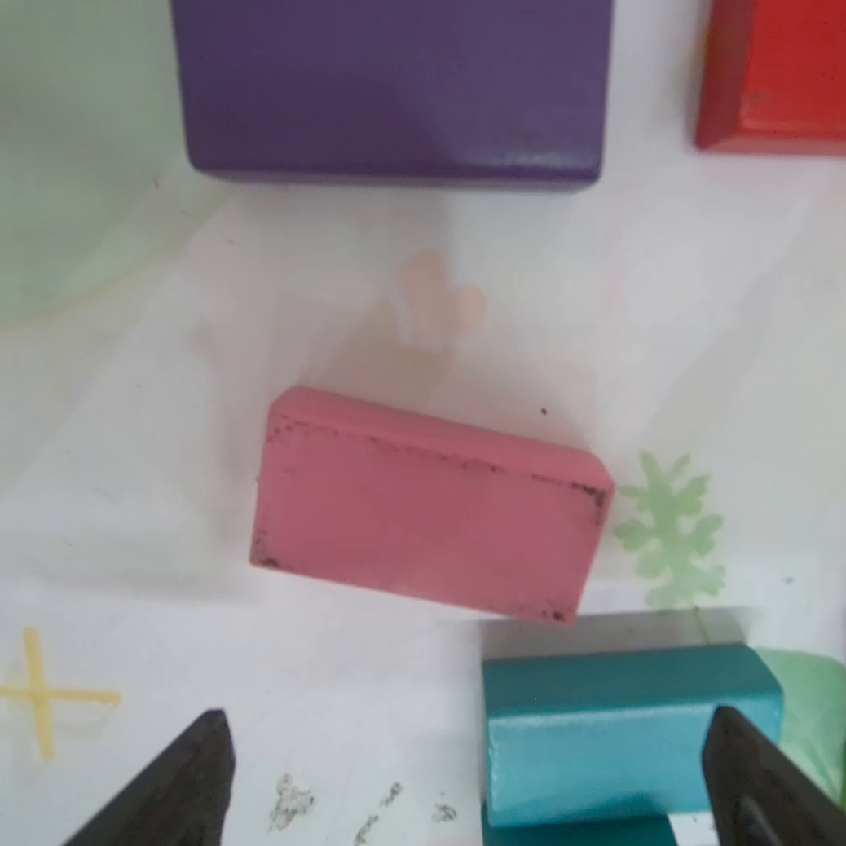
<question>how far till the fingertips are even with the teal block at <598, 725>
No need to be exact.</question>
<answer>Roughly 1cm.</answer>
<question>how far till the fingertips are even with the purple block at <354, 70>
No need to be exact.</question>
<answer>Roughly 3cm.</answer>
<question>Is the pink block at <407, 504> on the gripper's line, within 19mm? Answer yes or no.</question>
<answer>No.</answer>
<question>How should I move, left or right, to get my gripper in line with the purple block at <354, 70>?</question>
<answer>Left.</answer>
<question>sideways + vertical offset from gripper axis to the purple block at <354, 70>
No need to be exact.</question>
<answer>2cm to the left, 10cm up.</answer>
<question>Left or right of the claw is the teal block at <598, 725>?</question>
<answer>Right.</answer>
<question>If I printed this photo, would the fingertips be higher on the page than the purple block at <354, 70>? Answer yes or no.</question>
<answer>No.</answer>
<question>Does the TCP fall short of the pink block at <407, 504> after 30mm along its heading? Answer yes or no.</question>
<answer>No.</answer>
